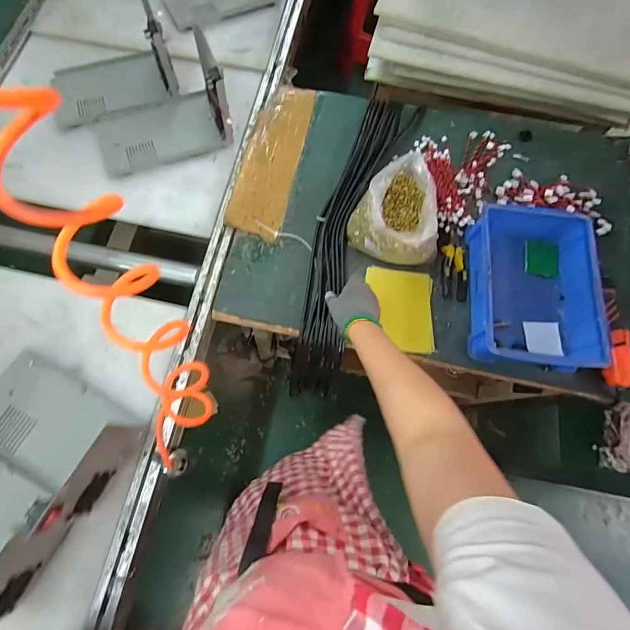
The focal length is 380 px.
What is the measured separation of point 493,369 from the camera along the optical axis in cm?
72.4

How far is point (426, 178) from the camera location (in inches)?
26.87

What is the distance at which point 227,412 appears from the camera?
54.06 inches

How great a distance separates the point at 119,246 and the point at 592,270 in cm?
106.7

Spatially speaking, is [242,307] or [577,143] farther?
[577,143]

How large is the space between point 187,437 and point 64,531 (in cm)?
74.3

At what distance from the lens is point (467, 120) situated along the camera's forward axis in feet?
2.961

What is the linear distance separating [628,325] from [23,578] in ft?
3.619

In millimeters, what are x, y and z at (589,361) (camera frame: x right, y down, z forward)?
(481, 81, 703)

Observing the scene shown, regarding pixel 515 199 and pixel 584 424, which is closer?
pixel 515 199

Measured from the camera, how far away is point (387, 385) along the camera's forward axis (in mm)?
479

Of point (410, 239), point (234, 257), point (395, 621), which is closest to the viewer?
point (395, 621)

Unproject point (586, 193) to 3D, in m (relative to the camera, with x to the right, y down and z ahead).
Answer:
(0.576, -0.261, 0.844)

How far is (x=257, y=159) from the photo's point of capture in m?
0.828

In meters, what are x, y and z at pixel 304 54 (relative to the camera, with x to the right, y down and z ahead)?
(-0.064, -1.383, 1.980)

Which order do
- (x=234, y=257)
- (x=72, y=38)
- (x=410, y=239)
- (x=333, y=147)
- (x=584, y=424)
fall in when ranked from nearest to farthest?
(x=410, y=239) → (x=234, y=257) → (x=333, y=147) → (x=72, y=38) → (x=584, y=424)

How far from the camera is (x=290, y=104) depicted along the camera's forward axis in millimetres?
877

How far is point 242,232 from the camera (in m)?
0.770

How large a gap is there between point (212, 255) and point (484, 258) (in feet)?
1.709

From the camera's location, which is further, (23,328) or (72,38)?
(72,38)

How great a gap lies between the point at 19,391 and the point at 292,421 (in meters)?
0.915

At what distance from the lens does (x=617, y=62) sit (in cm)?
84.4

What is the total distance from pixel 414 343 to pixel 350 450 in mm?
236
